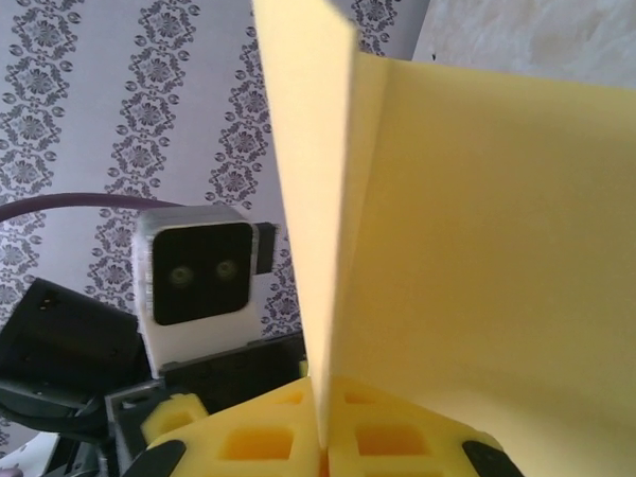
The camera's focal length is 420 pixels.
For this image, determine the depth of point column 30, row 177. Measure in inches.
Looks like 22.0 inches.

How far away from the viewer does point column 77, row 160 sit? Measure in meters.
About 0.566 meters from the camera.

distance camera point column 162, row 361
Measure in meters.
Point column 162, row 361 sits about 0.157 meters away.

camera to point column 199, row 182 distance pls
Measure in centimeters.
It's 60.1 centimeters away.

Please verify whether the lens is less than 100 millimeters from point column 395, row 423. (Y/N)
Y

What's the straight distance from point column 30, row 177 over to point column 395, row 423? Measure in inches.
Roughly 25.2 inches in a straight line.

